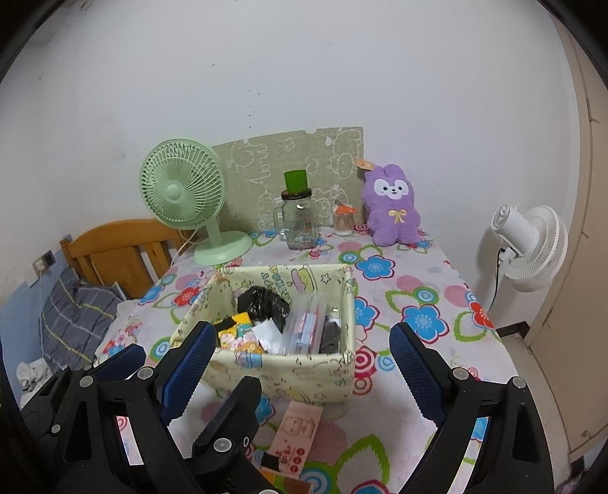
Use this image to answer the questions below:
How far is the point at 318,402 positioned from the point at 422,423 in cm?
12.8

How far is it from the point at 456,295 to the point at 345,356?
297 mm

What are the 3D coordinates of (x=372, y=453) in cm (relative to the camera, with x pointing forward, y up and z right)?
(17.3, -20.1, 7.3)

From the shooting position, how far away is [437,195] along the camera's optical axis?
60.9cm

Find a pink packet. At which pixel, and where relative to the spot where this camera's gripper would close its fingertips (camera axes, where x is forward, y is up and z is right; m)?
[296,433], offset (0.071, -0.148, -0.007)

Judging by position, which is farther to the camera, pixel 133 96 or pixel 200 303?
pixel 133 96

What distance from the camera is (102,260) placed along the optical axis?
2.624 ft

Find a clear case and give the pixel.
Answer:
(304, 323)

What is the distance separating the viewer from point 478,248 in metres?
0.678

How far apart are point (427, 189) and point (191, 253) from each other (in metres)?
0.732

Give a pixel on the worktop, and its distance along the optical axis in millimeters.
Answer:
(437, 296), 365 millimeters

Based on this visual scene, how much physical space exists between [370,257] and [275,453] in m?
0.427

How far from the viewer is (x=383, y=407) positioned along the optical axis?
0.724ft

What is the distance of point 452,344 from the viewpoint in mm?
273

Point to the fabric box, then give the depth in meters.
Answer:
(289, 374), 0.207 meters

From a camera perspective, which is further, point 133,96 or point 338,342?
point 133,96

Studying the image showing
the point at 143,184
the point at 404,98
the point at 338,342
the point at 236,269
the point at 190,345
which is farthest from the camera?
the point at 404,98

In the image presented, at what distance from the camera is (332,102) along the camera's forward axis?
20.16 inches

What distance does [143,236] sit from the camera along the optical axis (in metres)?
0.720

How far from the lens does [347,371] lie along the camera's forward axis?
195 mm

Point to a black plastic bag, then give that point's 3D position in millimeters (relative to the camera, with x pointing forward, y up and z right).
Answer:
[262,304], at (315, -60, -54)

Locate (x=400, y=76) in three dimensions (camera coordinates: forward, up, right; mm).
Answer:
(447, 498, 267)
